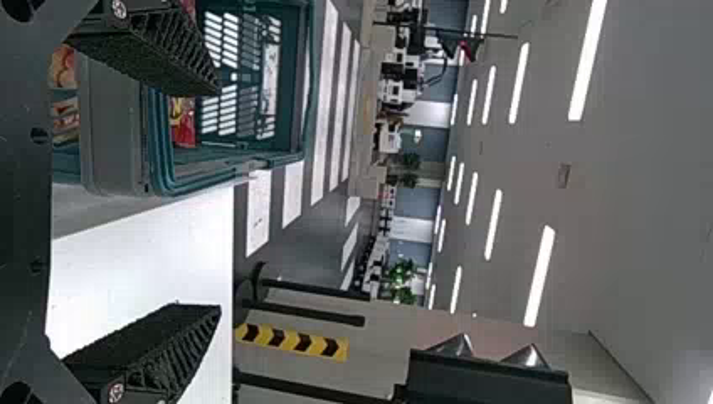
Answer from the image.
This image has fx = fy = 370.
point-to-point distance the point at (633, 313)–the point at (569, 63) (centimetres) = 290
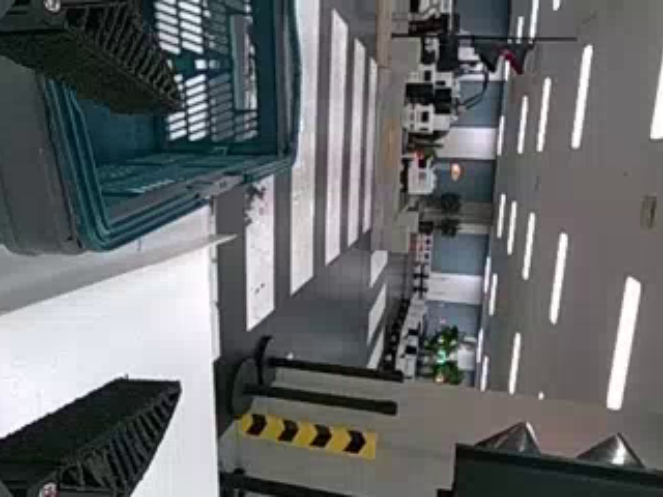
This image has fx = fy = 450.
point-to-point distance the point at (50, 384)–the point at (286, 65) (centimetres) = 35
